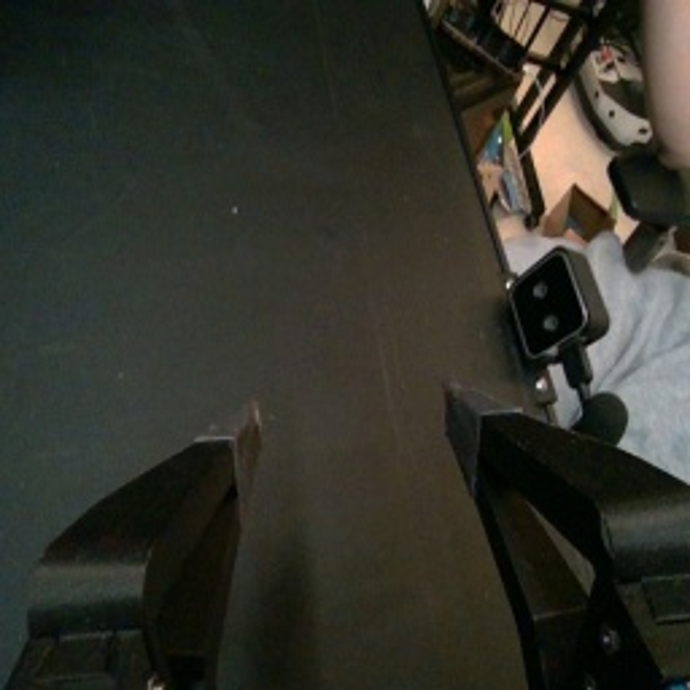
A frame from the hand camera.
(1) What's the depth to pixel (x=106, y=408)? Reply in plain English.
Solution: From the viewpoint of this photo, pixel (x=106, y=408) is 8.2in away.
(2) Find how much deeper pixel (x=626, y=184) is than pixel (x=362, y=464) in this image. Reply in plain English.
Solution: With pixel (x=362, y=464) set to zero depth, pixel (x=626, y=184) sits at 11.0in.
(3) Please give distance of pixel (x=362, y=464) from pixel (x=87, y=475). Reply in plain English.
Solution: The Euclidean distance from pixel (x=362, y=464) to pixel (x=87, y=475) measures 5.5in.
(4) camera to pixel (x=146, y=149) longer than camera to pixel (x=327, y=92)? Write 1 for yes and 0 for no.
Solution: 0
(5) Is pixel (x=408, y=111) nearer than 20in to the camera or not? Write 1 for yes and 0 for no.
Solution: 1
